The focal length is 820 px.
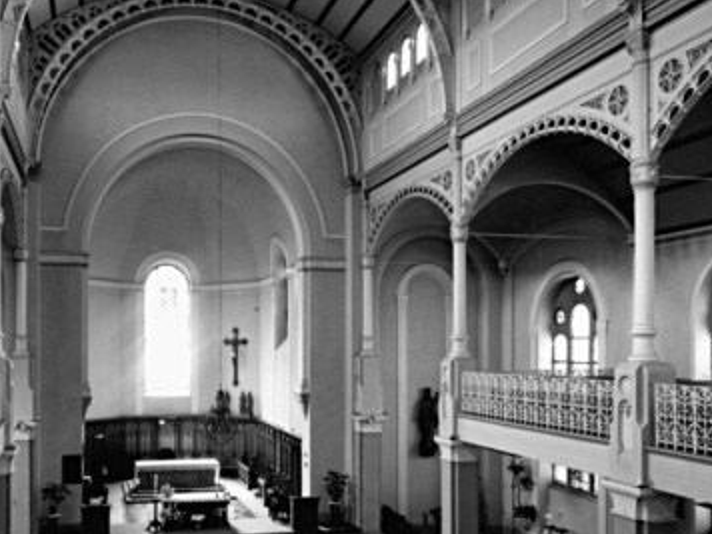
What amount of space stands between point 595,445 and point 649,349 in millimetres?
1816

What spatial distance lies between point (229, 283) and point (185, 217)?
2.56 metres

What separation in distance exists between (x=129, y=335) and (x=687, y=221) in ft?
52.7

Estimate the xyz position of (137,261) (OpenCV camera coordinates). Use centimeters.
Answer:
(-691, -19, 2522)

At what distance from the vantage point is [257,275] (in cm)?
2576

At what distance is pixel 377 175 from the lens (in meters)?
20.9

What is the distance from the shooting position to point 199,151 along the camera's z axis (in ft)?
76.8

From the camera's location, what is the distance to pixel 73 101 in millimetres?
20254

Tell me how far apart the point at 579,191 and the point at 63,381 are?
12816 mm

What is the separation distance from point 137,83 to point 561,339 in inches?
506

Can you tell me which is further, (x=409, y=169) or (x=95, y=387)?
(x=95, y=387)

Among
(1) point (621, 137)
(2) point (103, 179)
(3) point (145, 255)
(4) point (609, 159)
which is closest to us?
(1) point (621, 137)

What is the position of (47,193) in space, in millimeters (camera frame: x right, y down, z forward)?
(-7823, -1888, 19951)

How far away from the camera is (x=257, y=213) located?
24435mm

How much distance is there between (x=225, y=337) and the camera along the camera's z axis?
26126mm

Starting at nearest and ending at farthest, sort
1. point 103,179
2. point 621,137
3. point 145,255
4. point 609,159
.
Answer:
point 621,137 → point 609,159 → point 103,179 → point 145,255

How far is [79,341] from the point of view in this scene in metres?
19.9

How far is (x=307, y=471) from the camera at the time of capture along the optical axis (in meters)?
21.4

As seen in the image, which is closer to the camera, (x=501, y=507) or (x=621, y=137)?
(x=621, y=137)

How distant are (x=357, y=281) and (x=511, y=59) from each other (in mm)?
8602

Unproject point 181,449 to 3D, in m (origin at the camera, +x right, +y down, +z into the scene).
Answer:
(-5.52, 5.74, 25.26)

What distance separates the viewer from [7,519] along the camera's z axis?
13.5 metres

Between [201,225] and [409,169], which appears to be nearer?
[409,169]
